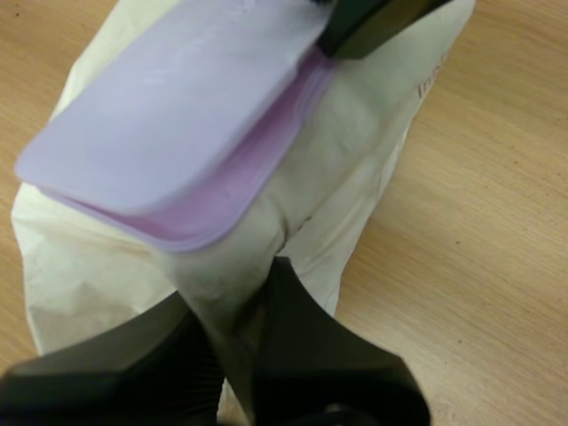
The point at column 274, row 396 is 8.4 centimetres above the table.
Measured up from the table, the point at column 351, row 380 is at 8.7 centimetres.
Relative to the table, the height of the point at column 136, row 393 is 7.5 centimetres.
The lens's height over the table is 13.9 centimetres.
